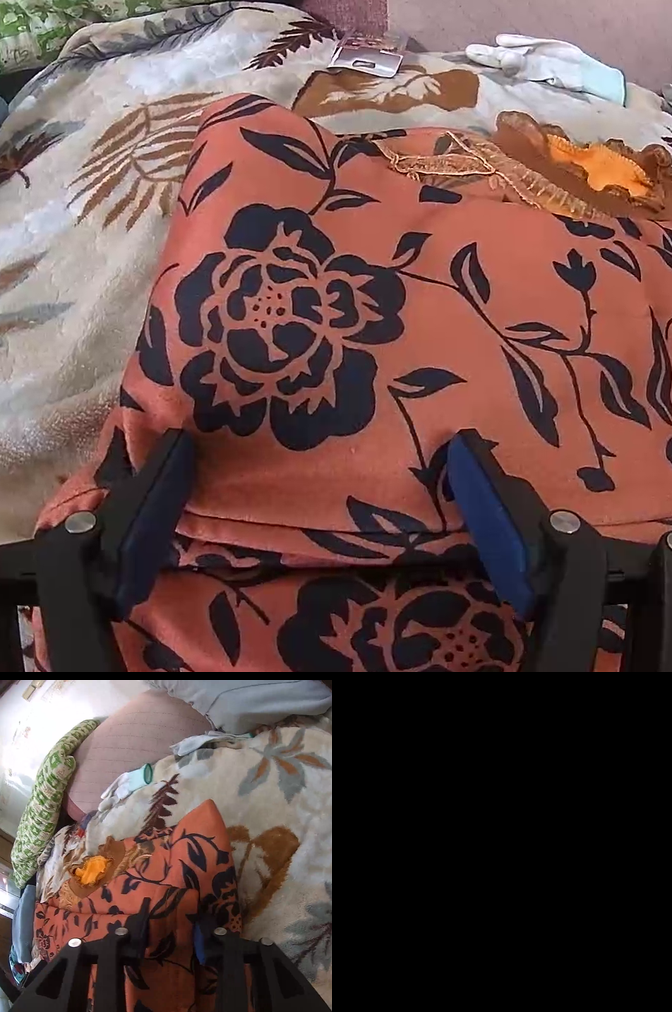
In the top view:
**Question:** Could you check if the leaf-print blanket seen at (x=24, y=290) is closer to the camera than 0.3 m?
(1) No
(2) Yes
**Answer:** (2)

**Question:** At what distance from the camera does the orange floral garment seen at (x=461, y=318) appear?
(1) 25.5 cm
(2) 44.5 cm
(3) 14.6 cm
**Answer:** (3)

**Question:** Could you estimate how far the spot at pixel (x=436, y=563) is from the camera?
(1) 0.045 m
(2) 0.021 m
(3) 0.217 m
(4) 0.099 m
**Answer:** (4)

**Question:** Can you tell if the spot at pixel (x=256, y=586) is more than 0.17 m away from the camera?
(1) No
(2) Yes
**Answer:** (1)

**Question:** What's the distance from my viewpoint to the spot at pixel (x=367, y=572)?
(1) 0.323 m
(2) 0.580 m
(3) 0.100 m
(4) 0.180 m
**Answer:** (3)

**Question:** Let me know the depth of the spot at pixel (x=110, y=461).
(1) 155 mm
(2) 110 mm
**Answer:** (2)

